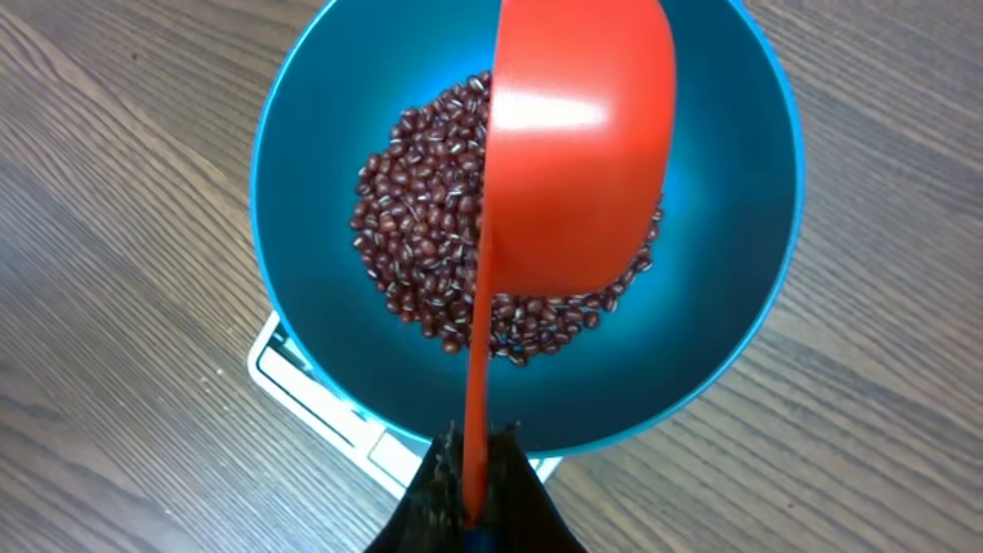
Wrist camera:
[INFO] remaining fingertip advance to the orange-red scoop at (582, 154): 2.1 centimetres.
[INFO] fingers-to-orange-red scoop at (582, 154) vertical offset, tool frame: 5.3 centimetres up.
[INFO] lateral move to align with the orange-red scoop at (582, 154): 1.8 centimetres to the right.
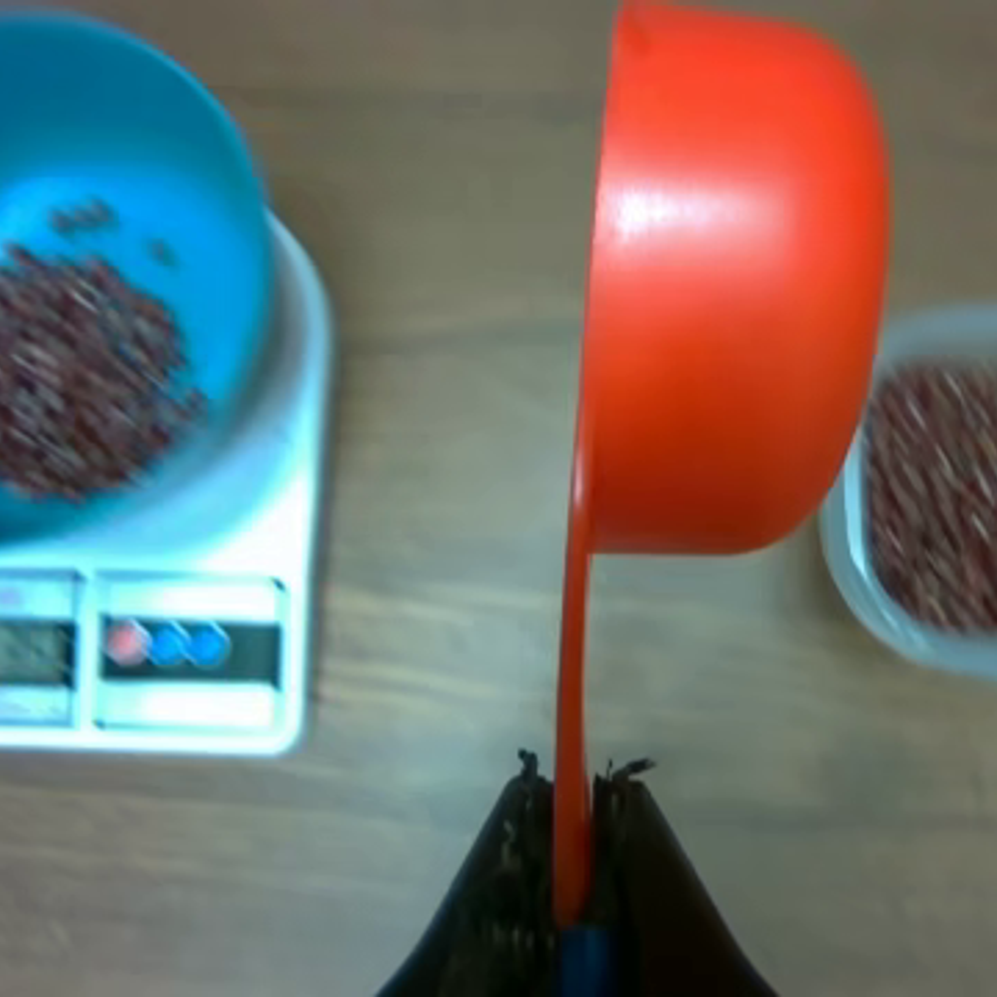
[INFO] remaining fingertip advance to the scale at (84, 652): 19.5 centimetres.
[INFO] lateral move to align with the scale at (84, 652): 18.6 centimetres to the left.
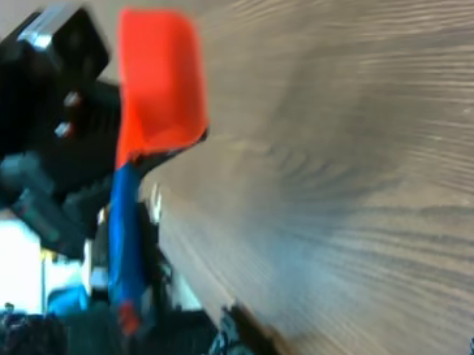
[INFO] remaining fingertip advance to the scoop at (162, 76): 9.9 centimetres.
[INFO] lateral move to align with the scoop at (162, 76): 4.4 centimetres to the left.
